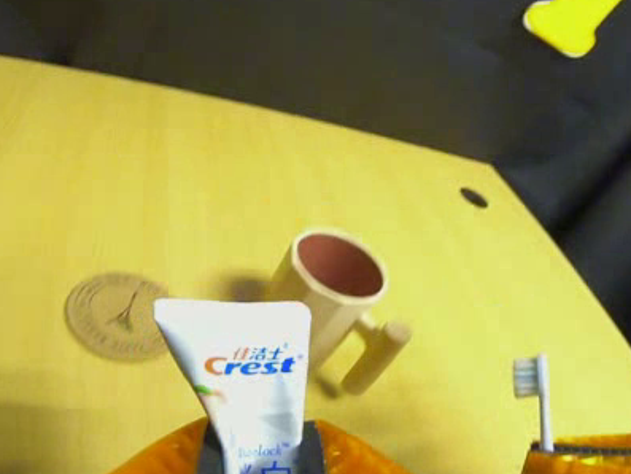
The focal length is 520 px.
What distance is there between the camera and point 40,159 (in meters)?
0.451

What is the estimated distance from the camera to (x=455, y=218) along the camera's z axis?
72.0 cm

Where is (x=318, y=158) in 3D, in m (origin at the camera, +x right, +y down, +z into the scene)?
(0.005, -0.123, 0.695)

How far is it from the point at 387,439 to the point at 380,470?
0.937 ft

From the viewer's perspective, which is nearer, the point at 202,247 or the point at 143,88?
the point at 202,247

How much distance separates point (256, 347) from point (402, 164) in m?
0.711

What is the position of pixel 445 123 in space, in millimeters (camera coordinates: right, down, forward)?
(213, -205, 785)

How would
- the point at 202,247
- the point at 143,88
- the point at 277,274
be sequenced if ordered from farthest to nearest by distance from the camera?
the point at 143,88 → the point at 202,247 → the point at 277,274

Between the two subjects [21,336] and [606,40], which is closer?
[21,336]

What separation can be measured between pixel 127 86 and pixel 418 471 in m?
0.620

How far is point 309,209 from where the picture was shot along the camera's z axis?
0.586m

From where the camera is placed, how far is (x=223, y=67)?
64.0 cm

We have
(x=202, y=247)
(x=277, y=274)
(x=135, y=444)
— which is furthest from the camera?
(x=202, y=247)

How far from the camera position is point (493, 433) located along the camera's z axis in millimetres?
418

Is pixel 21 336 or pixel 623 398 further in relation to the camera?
pixel 623 398

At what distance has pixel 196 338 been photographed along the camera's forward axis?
0.115 meters

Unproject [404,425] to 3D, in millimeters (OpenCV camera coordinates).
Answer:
(76, 177, 391)

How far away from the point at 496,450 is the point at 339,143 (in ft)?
1.750

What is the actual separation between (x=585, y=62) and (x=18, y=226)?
0.830 meters

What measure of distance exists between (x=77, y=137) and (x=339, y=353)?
37.4 cm

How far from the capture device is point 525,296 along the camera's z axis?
63.6 cm

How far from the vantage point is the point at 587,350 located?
59.8 cm

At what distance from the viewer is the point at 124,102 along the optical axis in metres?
0.594
